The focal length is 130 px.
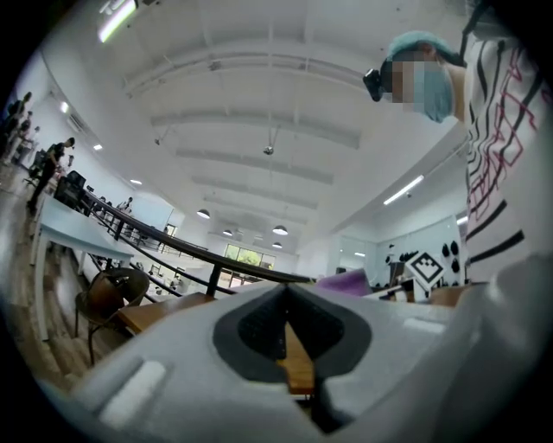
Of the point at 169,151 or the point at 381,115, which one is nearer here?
the point at 381,115

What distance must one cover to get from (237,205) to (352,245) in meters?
5.290

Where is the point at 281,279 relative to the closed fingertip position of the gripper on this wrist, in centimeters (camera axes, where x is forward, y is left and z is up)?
(89.8, 0.4, -42.7)

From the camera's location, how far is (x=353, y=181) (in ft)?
8.989

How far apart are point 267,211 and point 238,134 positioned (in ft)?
11.981

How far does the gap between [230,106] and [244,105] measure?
0.396m

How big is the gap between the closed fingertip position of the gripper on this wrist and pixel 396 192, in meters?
2.464

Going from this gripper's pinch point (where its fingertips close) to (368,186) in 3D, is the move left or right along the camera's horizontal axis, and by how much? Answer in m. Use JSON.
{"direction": "right", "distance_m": 1.644}

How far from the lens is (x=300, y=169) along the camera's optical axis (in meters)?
4.027

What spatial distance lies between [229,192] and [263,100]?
13.100 ft

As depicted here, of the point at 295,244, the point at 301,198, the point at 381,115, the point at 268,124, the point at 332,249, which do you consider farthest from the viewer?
the point at 295,244

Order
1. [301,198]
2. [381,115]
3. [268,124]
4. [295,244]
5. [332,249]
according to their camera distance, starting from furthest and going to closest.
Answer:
1. [295,244]
2. [301,198]
3. [332,249]
4. [268,124]
5. [381,115]

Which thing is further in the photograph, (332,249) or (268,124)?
(332,249)

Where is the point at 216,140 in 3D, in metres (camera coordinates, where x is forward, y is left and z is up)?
(3.468, 2.006, 2.509)

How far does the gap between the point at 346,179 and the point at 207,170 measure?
5087mm

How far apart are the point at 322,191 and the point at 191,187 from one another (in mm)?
5627

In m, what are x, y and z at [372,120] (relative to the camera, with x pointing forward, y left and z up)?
(2.061, -1.992, 2.171)

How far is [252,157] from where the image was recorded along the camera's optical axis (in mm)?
4006

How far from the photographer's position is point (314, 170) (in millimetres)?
3915

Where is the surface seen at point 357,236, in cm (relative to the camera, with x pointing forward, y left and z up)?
(413.2, -264.5, -54.5)

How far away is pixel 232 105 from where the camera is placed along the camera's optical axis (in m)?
2.439

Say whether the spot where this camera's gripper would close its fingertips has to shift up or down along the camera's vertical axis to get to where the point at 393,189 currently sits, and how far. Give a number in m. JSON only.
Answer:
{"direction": "up", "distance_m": 0.538}

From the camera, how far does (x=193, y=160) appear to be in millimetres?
4303

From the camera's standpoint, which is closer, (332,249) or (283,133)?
(283,133)

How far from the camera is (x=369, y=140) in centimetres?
226.8

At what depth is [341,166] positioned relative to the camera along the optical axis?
351.2 cm

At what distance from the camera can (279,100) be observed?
7.288 ft
